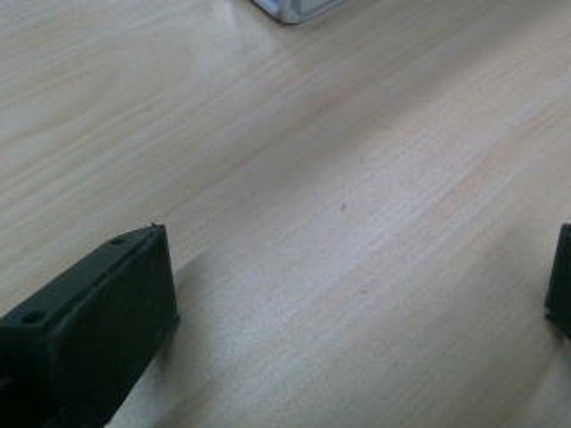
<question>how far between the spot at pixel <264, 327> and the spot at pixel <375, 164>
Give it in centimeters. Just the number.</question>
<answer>6.1</answer>
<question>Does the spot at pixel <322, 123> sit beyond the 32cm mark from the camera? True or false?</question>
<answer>false</answer>
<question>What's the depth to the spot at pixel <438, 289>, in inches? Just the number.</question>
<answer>4.3</answer>
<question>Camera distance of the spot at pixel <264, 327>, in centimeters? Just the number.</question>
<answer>10.8</answer>
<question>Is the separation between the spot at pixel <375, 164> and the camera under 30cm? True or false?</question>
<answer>true</answer>
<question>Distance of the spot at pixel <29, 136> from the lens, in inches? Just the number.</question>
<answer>5.3</answer>
